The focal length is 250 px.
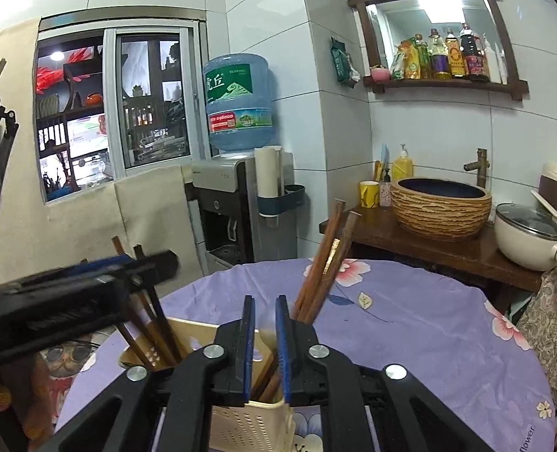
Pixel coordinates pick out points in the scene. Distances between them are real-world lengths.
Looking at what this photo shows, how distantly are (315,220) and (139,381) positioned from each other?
3.199 feet

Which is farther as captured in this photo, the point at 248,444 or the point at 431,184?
the point at 431,184

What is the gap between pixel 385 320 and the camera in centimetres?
38.9

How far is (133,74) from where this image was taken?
0.833 meters

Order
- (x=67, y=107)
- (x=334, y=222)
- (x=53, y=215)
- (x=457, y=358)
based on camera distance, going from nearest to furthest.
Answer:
(x=334, y=222), (x=457, y=358), (x=53, y=215), (x=67, y=107)

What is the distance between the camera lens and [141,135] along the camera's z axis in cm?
93.0

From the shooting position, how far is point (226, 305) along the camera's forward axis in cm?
46.4

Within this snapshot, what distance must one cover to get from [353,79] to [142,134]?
35.81 inches

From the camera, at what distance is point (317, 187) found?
953 millimetres

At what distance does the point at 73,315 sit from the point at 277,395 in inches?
6.41

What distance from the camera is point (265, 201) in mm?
855

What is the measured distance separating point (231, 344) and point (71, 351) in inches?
26.94

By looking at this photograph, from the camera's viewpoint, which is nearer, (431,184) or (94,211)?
(94,211)

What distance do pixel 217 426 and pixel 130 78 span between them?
122.2cm

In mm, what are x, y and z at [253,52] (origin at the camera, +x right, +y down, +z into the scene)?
(-99, -791, 942)

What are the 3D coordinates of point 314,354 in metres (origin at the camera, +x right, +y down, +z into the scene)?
(0.012, 0.042, 0.074)

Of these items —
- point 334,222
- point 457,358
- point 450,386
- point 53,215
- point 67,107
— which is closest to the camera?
point 334,222

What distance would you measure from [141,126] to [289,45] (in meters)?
0.714

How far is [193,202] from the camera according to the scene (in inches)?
42.38

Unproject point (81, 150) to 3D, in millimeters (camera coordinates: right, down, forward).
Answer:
(-848, -345, 807)

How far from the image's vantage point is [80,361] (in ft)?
1.318

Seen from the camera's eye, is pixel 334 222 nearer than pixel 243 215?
Yes

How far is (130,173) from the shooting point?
88.4 cm
